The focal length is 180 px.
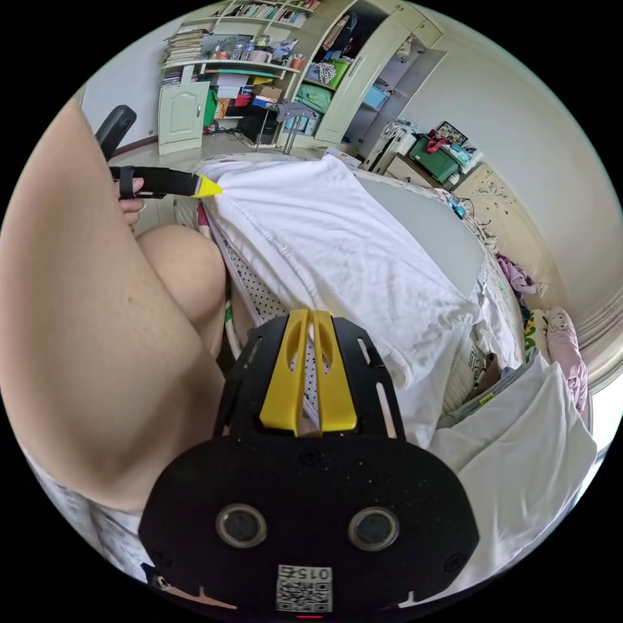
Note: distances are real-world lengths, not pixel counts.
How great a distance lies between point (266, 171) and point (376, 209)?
0.254 meters

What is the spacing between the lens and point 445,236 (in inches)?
22.46

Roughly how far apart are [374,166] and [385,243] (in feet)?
6.924

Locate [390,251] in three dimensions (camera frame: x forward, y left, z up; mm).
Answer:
(319, -155, 124)

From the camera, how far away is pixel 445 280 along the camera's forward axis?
14.39 inches

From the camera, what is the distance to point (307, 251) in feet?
0.803

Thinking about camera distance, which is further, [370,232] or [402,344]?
[370,232]

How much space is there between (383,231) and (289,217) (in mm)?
200

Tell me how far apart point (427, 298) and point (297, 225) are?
26.7cm

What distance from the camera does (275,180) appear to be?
0.281 metres

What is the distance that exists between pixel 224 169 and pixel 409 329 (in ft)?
1.387

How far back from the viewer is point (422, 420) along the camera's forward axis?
203 millimetres

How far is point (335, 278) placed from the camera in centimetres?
24.5

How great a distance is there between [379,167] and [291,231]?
2183 mm

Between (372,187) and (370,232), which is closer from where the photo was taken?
(370,232)

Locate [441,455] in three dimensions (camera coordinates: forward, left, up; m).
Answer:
(0.150, -0.161, -0.169)

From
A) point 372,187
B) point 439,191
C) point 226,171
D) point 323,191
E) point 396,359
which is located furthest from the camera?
point 439,191

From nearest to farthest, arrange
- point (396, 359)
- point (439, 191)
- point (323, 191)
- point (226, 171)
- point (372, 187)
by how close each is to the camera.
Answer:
point (396, 359), point (226, 171), point (323, 191), point (372, 187), point (439, 191)

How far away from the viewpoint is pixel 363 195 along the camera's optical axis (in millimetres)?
375

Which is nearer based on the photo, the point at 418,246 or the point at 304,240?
the point at 304,240

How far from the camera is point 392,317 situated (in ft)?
0.842

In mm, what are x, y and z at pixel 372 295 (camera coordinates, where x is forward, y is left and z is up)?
(258, -92, 31)

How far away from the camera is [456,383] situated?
0.273 meters
